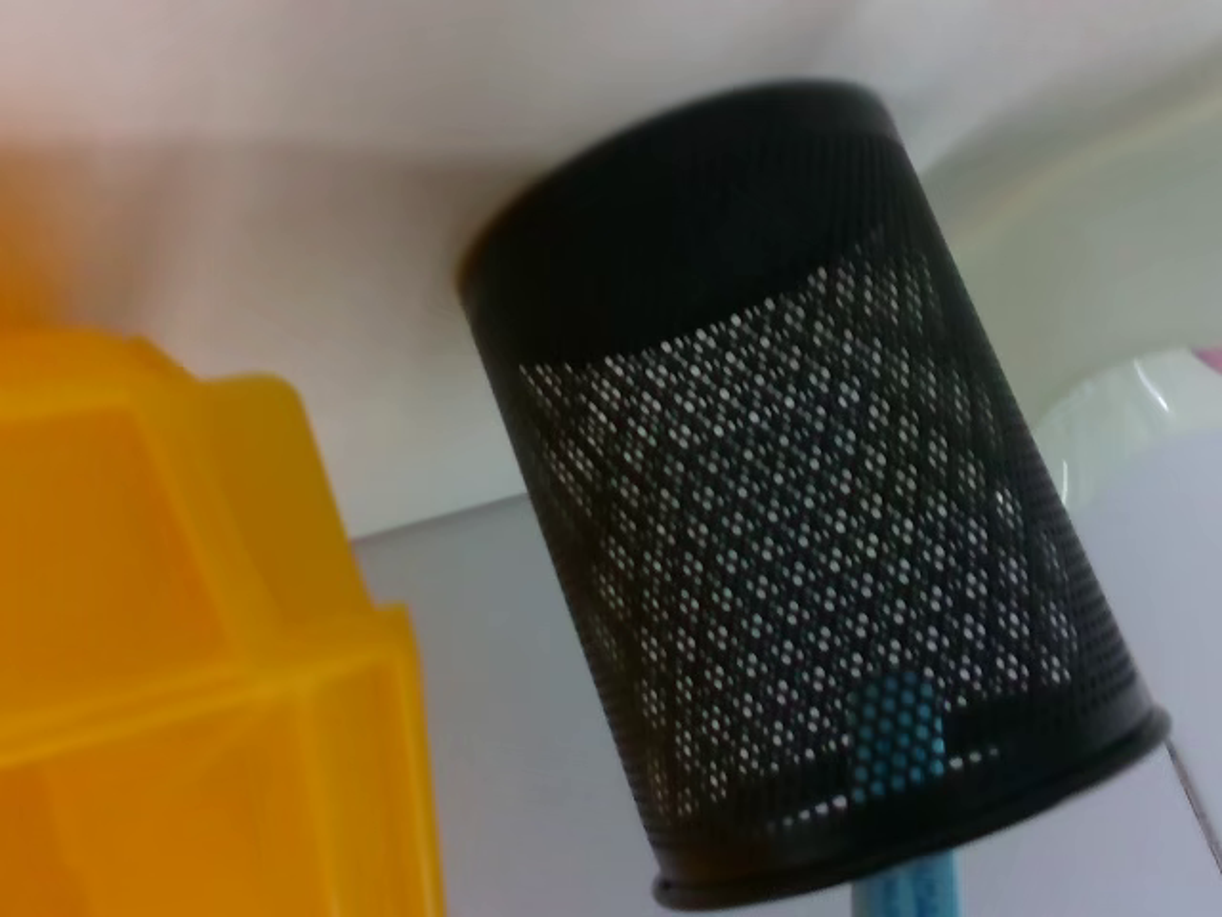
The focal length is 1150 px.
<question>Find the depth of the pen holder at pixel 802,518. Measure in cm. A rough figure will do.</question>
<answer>Approximately 16 centimetres.</answer>
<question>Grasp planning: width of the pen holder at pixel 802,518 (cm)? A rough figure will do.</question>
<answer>Approximately 7 centimetres.</answer>
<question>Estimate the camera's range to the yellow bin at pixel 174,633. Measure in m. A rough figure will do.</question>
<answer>Approximately 0.11 metres.</answer>
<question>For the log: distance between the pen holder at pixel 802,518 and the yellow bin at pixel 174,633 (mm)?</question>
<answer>Approximately 82 millimetres.</answer>
